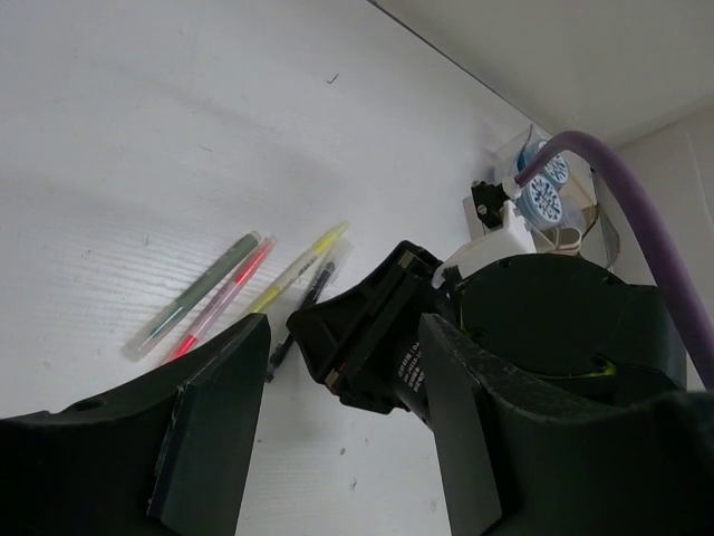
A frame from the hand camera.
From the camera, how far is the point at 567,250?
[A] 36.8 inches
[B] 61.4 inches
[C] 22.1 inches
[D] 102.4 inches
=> [C]
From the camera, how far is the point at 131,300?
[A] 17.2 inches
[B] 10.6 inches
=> [B]
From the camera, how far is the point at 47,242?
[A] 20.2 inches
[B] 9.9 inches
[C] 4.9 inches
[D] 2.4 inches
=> [B]
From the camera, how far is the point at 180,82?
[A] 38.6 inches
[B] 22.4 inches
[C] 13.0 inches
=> [C]
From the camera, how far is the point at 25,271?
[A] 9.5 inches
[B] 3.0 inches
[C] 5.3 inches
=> [A]
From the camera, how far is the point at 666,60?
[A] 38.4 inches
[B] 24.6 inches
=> [B]
